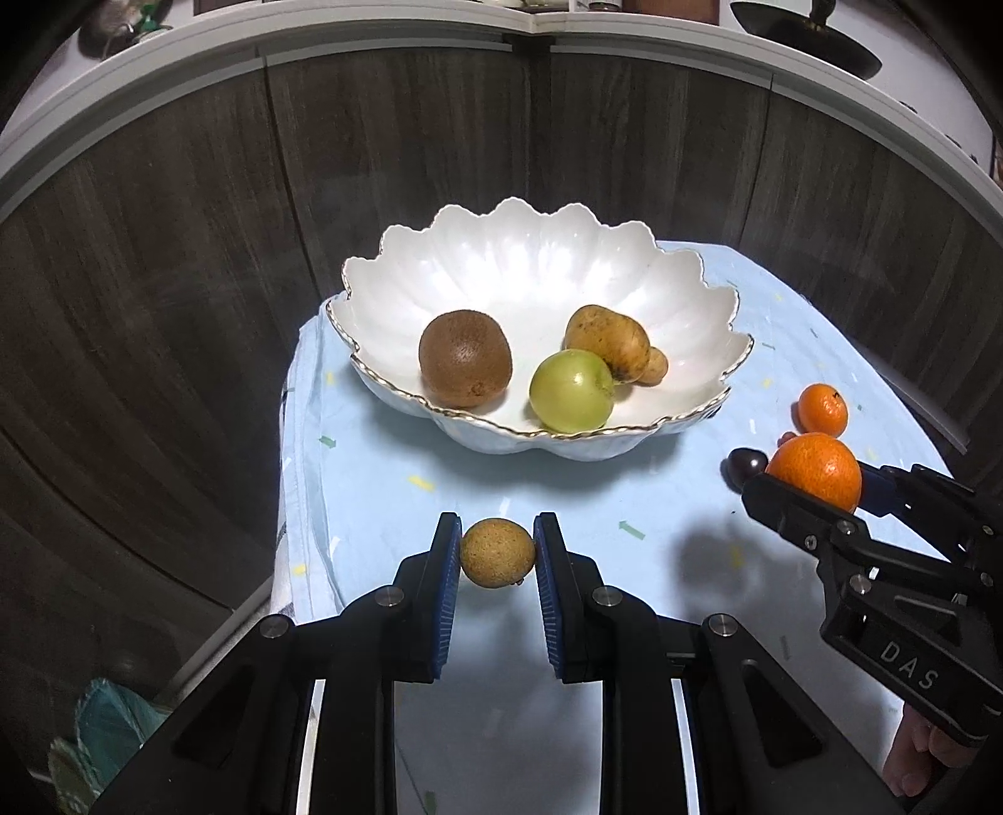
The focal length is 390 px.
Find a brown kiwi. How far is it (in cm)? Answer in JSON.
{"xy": [464, 355], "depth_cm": 20.5}
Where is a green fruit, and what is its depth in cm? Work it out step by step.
Location: (572, 383)
Edge pixels: (529, 391), (614, 391)
Size in the image = 614 - 529 = 85 px
True size ≈ 4.7 cm
Depth = focal length * true size / size in the image = 390 * 4.7 / 85 = 21.6 cm
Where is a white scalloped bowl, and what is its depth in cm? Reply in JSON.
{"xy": [524, 267], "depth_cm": 33.7}
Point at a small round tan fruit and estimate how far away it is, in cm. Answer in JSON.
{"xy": [496, 547], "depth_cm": 10.5}
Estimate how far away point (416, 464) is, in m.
0.219
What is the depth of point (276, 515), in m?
0.501
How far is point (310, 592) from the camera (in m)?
0.165
